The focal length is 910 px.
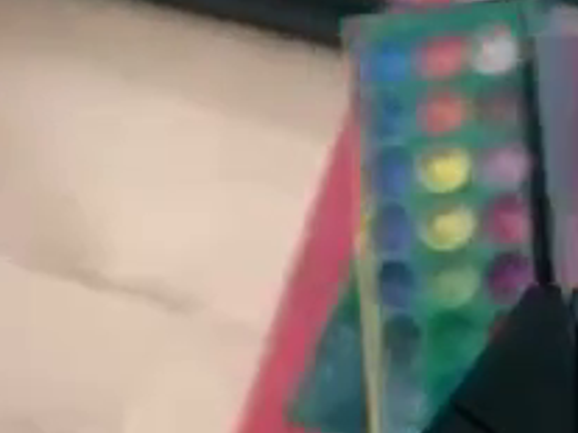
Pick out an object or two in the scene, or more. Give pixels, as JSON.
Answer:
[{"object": "yellow-and-green cardboard crayon box", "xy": [445, 182]}]

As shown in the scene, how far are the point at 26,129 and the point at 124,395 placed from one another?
0.101m

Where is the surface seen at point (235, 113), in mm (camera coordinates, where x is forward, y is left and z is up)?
(328, 17, 37)

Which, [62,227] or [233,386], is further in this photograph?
[62,227]

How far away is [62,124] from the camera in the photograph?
0.341m

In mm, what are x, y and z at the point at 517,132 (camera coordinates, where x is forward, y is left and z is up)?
(226, -59, 21)

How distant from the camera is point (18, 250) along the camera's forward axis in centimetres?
33.3

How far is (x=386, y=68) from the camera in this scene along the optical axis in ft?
0.789

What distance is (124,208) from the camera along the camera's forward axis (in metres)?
0.328

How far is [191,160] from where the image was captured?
0.327 meters

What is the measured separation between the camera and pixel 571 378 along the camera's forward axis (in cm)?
7.7

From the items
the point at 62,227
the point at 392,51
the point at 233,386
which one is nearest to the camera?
the point at 392,51

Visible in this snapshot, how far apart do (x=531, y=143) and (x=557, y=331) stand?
14.3 centimetres

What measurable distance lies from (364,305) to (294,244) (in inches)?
3.52

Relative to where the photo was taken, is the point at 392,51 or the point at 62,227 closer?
the point at 392,51

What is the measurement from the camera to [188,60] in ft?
1.108

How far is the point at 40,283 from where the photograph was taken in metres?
0.328

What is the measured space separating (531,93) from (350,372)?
0.084 metres
